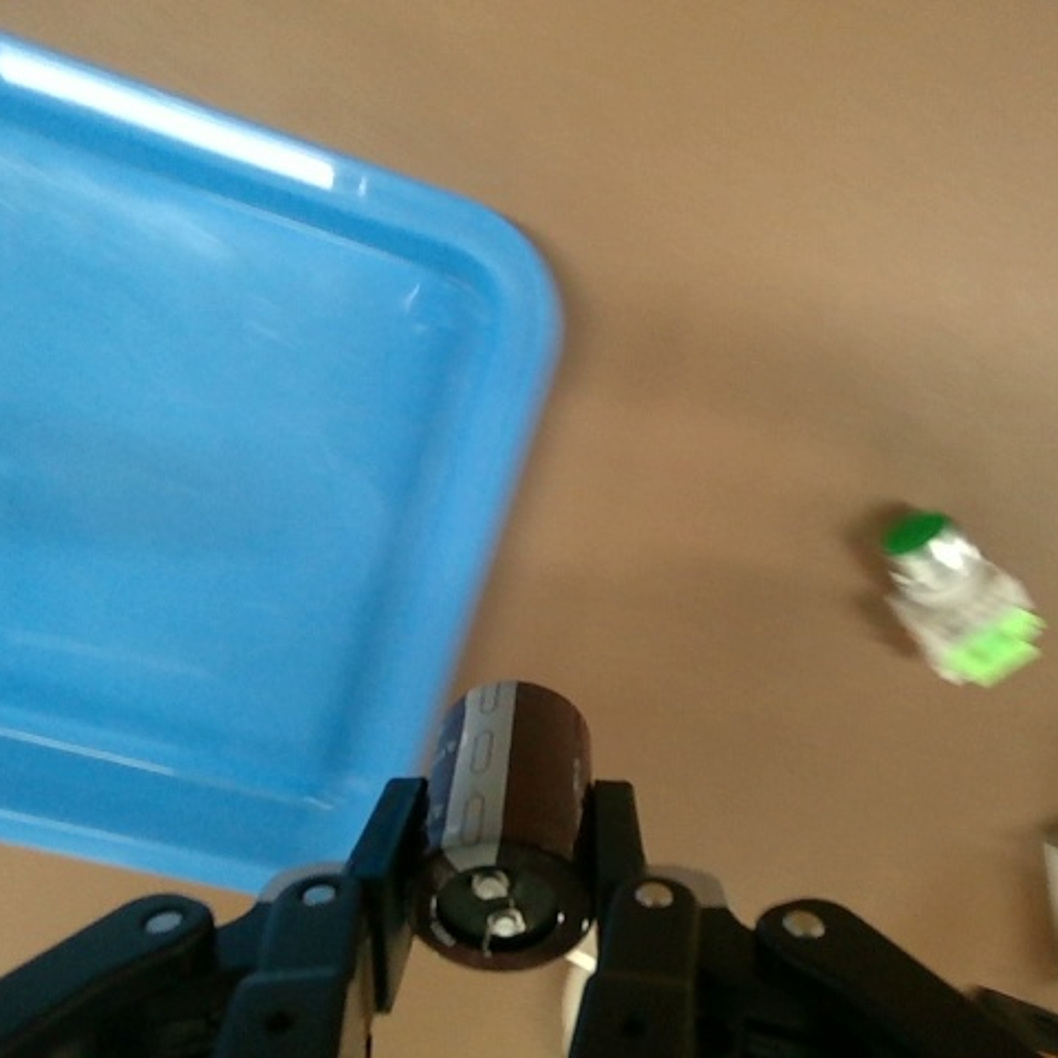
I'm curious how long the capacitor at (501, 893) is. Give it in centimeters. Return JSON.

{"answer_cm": 5}

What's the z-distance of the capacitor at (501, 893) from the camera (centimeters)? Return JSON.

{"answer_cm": 13}

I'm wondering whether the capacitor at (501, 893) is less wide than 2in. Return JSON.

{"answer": true}

